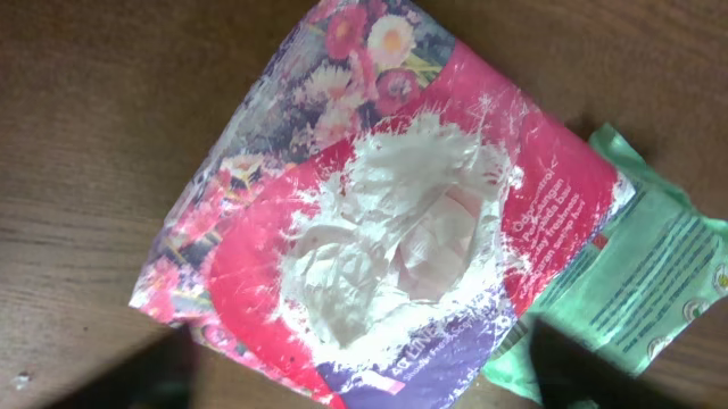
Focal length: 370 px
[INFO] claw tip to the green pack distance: 5 in
